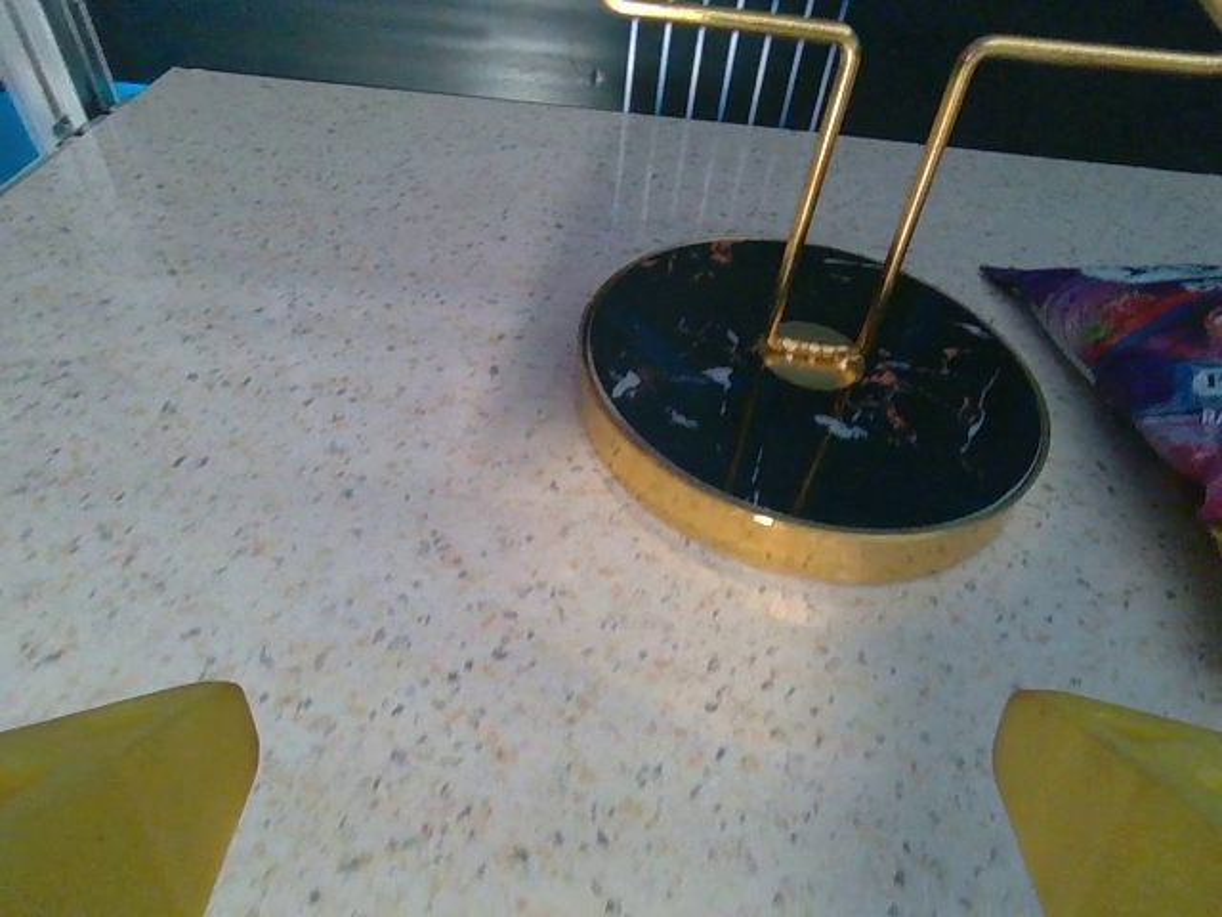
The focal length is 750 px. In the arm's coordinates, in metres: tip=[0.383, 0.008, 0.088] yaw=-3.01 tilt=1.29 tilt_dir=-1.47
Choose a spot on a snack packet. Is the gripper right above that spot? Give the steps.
Snack packet: at (1146, 354)
Where the gripper would land: (579, 913)
Error right in the image ≈ 0.183 m
Error up in the image ≈ 0.164 m
Image right, in the arm's axes = (cos(yaw), sin(yaw)) = (cos(-3.01), sin(-3.01)) = (-0.991, -0.131)
Image up, in the arm's axes = (-sin(yaw), cos(yaw)) = (0.131, -0.991)
Move = error right × image right + error up × image up = 0.183 × (-0.991, -0.131) + 0.164 × (0.131, -0.991) = (-0.160, -0.186) m
Target = tip + move = (0.383, 0.008) + (-0.160, -0.186) = (0.223, -0.178) m
Distance to move = √((-0.160)² + (-0.186)²) = 0.245 m
Lined up (within 0.02 m)? 0.245 ≥ 0.02, so no
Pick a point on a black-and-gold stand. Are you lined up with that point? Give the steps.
Black-and-gold stand: at (818, 402)
Where the gripper would land: (579, 913)
Error right in the image ≈ 0.067 m
Error up in the image ≈ 0.137 m
Image right, in the arm's axes = (cos(yaw), sin(yaw)) = (cos(-3.01), sin(-3.01)) = (-0.991, -0.131)
Image up, in the arm's axes = (-sin(yaw), cos(yaw)) = (0.131, -0.991)
Move = error right × image right + error up × image up = 0.067 × (-0.991, -0.131) + 0.137 × (0.131, -0.991) = (-0.048, -0.145) m
Target = tip + move = (0.383, 0.008) + (-0.048, -0.145) = (0.335, -0.137) m
Distance to move = √((-0.048)² + (-0.145)²) = 0.153 m
Lined up (within 0.02 m)? 0.153 ≥ 0.02, so no
